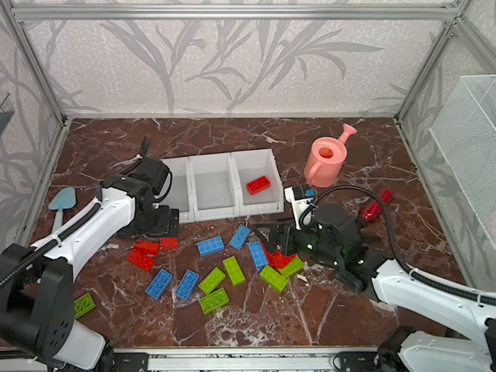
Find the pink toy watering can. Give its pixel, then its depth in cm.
(324, 164), 97.2 cm
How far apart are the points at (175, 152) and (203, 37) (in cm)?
36.1
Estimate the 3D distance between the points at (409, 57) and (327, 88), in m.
0.255
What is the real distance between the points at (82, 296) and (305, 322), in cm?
51.7
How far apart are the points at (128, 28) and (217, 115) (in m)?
0.410
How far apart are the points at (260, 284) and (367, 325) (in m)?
0.251
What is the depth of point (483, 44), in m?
0.880
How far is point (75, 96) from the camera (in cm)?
121.0
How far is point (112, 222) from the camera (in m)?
0.569
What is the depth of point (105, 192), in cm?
60.4
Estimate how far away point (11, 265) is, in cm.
44.3
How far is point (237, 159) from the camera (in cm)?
101.0
